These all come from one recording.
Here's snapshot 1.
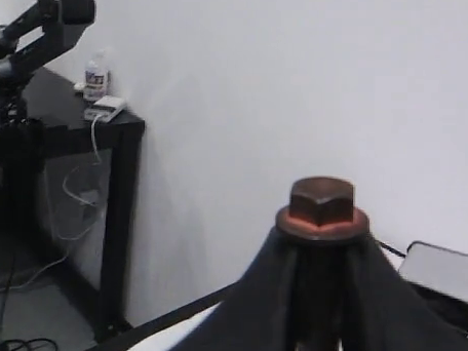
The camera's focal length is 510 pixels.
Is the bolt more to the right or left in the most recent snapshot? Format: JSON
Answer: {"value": "right"}
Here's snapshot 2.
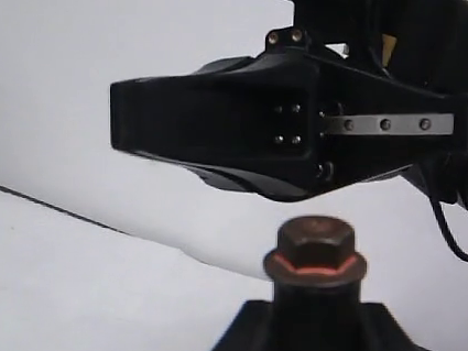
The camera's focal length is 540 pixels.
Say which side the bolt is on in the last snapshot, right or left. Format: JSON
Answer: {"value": "right"}
